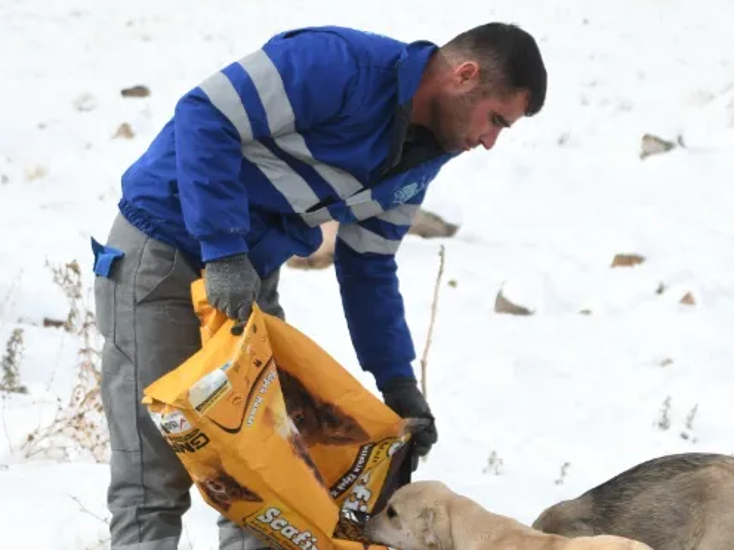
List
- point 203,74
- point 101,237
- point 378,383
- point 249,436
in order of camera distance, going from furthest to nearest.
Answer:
point 203,74
point 101,237
point 378,383
point 249,436

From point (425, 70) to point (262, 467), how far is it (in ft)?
4.16

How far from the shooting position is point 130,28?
85.9ft

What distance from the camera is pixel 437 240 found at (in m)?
13.6

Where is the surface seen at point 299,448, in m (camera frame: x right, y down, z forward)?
(-0.20, 0.53, 4.48)

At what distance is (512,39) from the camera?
4.31 metres

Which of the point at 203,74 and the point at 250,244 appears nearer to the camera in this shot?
the point at 250,244

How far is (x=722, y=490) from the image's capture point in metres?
4.82

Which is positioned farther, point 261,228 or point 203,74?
point 203,74

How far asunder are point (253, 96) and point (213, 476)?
1.11m

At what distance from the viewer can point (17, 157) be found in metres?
18.3

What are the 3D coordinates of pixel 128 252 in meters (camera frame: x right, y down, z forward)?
(-0.72, -0.07, 4.50)

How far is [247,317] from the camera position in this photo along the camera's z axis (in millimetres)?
4295

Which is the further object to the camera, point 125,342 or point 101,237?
point 101,237

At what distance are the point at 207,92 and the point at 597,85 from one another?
1593cm

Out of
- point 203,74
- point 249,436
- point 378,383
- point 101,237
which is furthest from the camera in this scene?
point 203,74

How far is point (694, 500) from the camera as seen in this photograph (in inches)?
190

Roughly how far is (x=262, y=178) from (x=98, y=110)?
1637 cm

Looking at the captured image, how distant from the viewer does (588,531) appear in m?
4.91

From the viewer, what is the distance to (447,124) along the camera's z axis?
4.47 metres

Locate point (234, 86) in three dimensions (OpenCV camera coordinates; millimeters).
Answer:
(-377, -538, 4277)

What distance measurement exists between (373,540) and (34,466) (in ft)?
11.0

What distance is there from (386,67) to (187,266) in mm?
851
